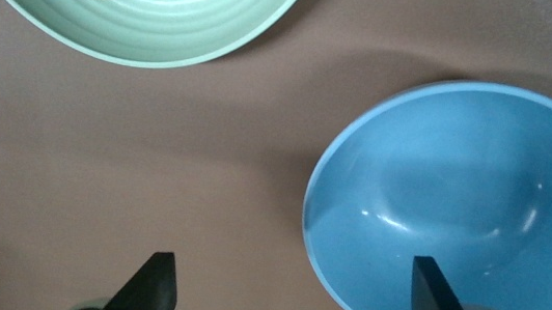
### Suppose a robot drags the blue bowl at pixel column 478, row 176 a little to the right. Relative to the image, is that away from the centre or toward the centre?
away from the centre

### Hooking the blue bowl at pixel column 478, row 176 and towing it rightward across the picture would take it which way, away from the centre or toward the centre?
away from the centre

